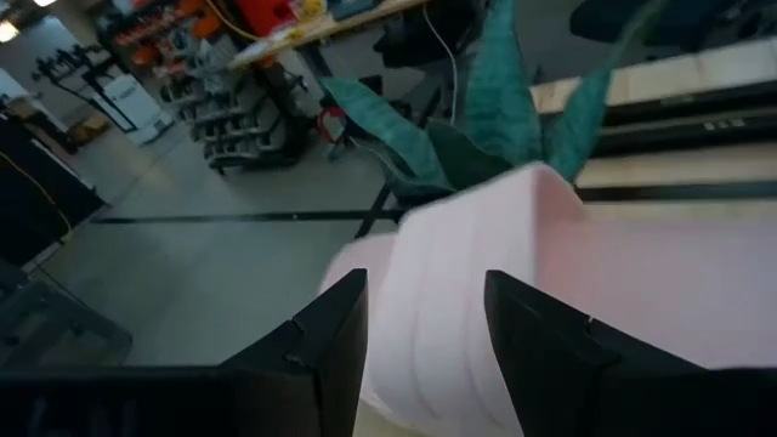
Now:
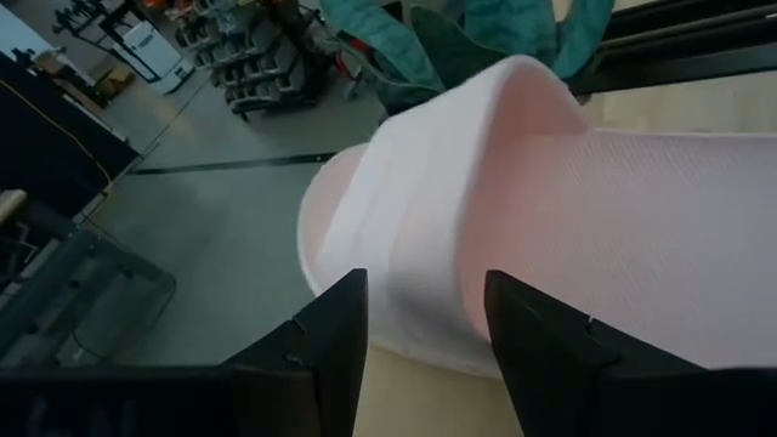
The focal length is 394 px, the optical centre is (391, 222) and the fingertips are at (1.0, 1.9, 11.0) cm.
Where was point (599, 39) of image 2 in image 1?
[585, 156]
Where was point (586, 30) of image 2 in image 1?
[574, 148]
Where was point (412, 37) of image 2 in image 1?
[417, 133]
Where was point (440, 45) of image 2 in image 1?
[448, 148]
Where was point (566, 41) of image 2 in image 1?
[555, 153]
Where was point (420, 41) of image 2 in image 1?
[432, 143]
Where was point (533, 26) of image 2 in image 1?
[524, 133]
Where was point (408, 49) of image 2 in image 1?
[414, 144]
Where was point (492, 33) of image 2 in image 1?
[487, 135]
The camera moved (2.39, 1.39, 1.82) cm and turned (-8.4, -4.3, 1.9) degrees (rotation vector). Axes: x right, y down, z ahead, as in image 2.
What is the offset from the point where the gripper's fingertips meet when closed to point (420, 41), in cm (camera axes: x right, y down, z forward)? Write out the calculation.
Same point in image 1: (432, 143)
Lens distortion: small
Without the rotation = (432, 143) rotated by (8.4, 4.3, -1.9) degrees = (461, 77)
Shift in x = 461 − 420 = 41 px
Pixels from centre = 461 − 391 = 70 px
Depth = (focal length × move right − pixels from centre × move ahead) / shift = (394 × 2.39 − 70 × 1.82) / 41 = (941.66 − 127.4) / 41 = 814.26 / 41 = 19.9 cm
Right of the camera = (x − centre x) × depth / focal length = (420 − 391) × 19.9 / 394 = 1.5 cm
Down from the camera = (y − centre y) × depth / focal length = (41 − 222) × 19.9 / 394 = -9.1 cm
Offset = (right, down, depth) − fingertips = (1.5, -9.1, 19.9) − (1.0, 1.9, 11.0) = (0.5, -11.0, 8.9) cm
Is that point where the fingertips would close? no
